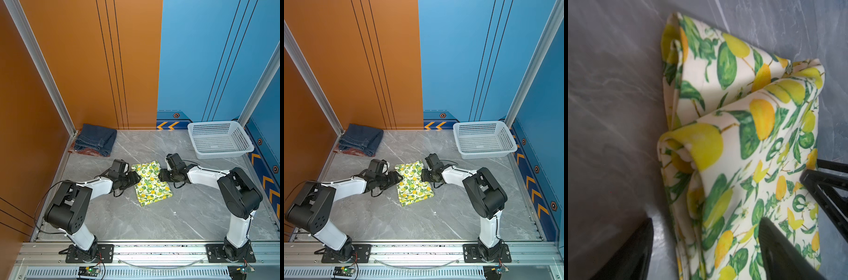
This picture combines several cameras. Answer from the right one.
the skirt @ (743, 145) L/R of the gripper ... right
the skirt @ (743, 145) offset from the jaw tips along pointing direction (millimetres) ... 5
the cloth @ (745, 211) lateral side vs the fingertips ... right
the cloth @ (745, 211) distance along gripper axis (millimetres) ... 19
